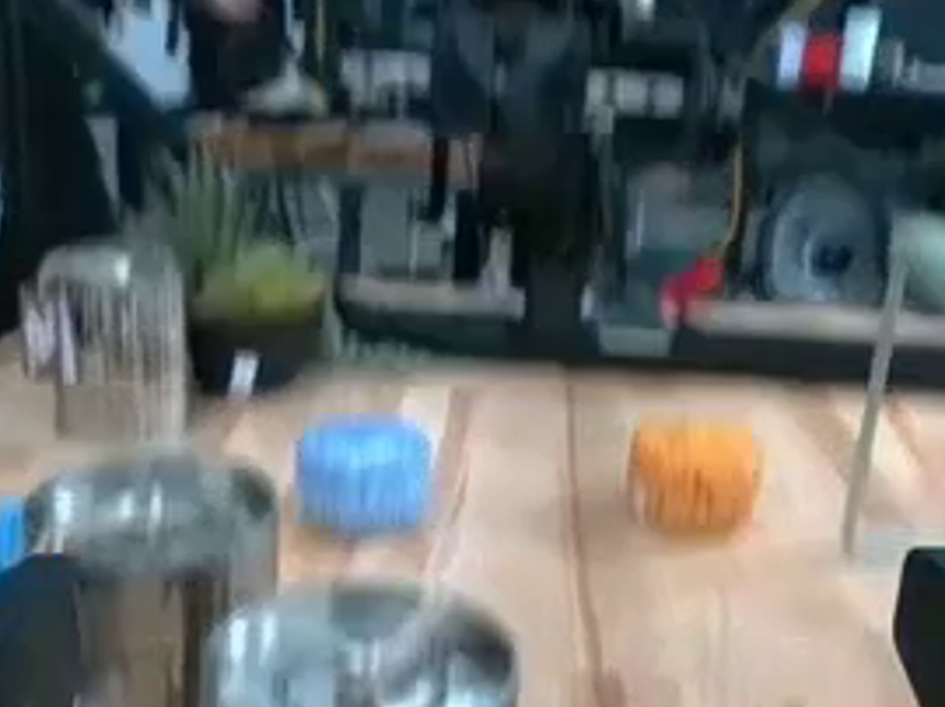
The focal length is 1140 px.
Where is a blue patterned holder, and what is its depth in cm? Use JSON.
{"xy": [365, 456], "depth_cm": 50.6}
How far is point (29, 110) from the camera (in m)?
0.735
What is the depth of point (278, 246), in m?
0.691
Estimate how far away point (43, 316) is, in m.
0.589
